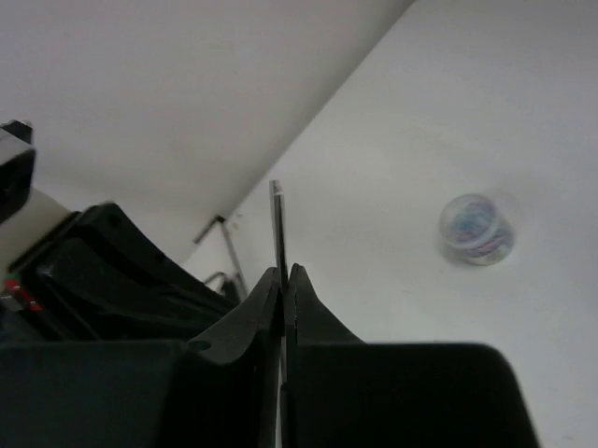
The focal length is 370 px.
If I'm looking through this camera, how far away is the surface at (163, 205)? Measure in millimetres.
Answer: About 814 mm
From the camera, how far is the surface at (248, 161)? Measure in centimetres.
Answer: About 82.1 cm
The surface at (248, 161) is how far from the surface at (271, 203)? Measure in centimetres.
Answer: About 14.8 cm
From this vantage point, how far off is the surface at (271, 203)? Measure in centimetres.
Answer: About 73.1 cm
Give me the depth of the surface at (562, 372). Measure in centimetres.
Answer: About 29.9 cm
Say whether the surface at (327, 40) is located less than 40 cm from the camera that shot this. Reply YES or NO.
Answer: NO
